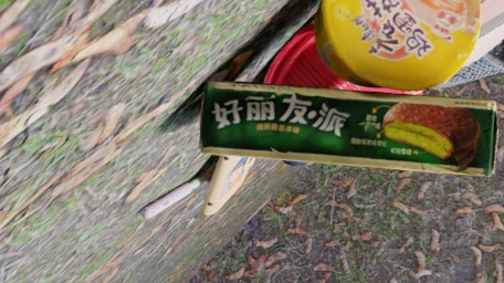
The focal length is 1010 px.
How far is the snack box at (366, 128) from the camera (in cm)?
85.7
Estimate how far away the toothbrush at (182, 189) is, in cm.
118.4
